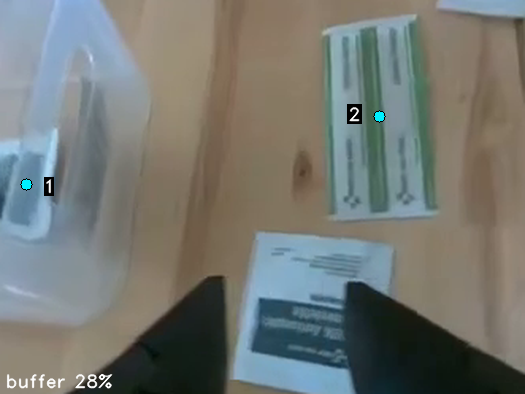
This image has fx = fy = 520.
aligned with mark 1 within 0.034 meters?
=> No.
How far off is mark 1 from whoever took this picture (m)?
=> 0.152 meters.
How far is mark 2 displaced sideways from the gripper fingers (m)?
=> 0.044 meters right.
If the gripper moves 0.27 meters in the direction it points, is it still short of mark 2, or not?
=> No.
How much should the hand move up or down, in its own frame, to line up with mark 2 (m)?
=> 0.021 meters up.
